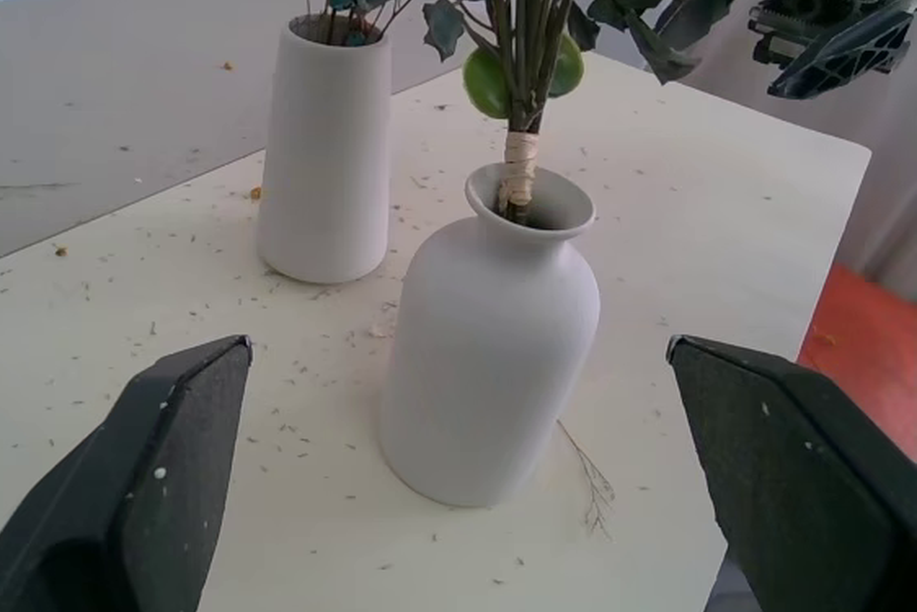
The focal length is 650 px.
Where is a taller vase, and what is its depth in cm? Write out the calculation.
Location: (323, 190)
Edge pixels: (268, 148), (389, 151)
Size in pixels = √((389 − 268)² + (151 − 148)²) = 121 px
Physical size ≈ 6.5 cm
Distance = focal length × physical size / size in pixels = 650 × 6.5 / 121 = 34.9 cm
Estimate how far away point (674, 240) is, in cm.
47.4
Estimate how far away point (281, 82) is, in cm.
31.4
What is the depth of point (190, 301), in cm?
35.6
